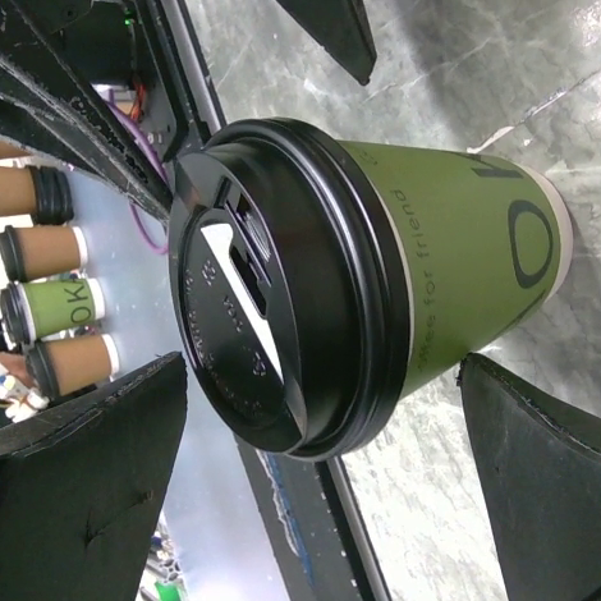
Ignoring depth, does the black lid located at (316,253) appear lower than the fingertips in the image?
no
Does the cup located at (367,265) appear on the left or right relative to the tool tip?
right
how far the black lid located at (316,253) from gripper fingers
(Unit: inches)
2.1 inches
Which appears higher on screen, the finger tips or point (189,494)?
the finger tips
